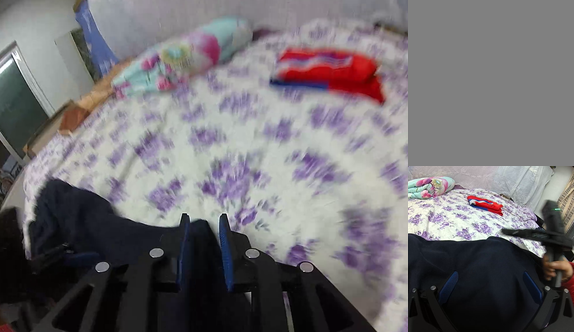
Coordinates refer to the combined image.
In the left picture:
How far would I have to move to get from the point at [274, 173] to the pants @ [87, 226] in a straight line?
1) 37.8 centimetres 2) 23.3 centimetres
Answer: 2
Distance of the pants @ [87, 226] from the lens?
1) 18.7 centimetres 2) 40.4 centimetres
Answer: 1
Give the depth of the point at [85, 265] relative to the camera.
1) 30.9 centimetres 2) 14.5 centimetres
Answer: 2
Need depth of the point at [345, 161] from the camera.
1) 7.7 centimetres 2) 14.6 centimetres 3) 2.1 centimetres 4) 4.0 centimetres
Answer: 2
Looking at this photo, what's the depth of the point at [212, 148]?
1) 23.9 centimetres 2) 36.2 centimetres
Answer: 1
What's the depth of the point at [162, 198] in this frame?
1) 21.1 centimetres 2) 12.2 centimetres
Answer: 1
